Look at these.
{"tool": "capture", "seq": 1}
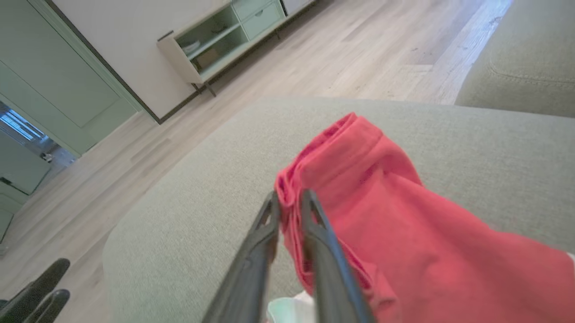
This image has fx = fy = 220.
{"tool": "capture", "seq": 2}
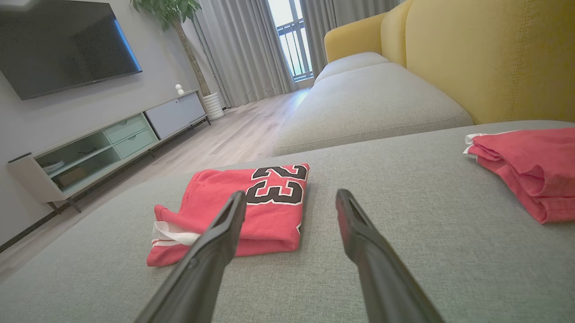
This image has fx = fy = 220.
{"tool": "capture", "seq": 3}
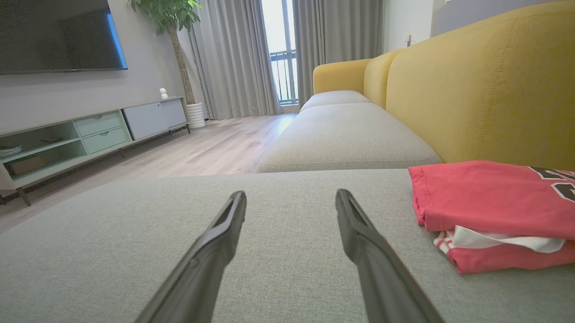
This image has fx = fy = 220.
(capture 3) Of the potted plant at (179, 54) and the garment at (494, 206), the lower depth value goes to the garment.
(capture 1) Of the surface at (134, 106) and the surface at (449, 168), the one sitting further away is the surface at (134, 106).
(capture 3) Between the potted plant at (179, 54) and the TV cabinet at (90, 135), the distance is 1.809 meters.
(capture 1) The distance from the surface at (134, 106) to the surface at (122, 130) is 0.321 meters.
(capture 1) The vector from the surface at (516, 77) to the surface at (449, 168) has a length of 0.246 meters.
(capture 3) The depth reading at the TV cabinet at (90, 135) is 1.781 meters.
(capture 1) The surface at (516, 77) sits 0.297 meters from the camera.
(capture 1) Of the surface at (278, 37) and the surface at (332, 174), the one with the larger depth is the surface at (278, 37).
